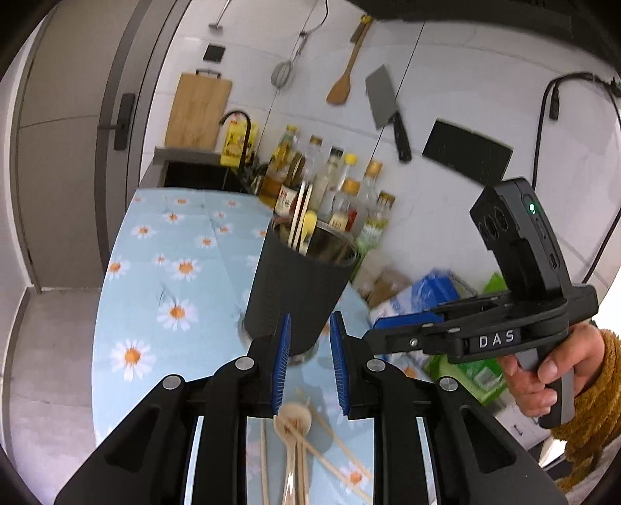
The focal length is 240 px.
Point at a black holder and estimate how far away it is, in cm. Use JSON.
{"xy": [292, 282], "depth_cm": 23.4}
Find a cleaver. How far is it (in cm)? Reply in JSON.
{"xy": [380, 91], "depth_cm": 47.0}
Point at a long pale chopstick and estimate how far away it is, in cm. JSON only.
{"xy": [300, 439], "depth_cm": 20.3}
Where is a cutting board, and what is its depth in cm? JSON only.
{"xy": [201, 97], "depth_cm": 82.6}
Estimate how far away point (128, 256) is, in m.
0.339
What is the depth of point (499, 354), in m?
0.089
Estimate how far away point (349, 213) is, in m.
0.496
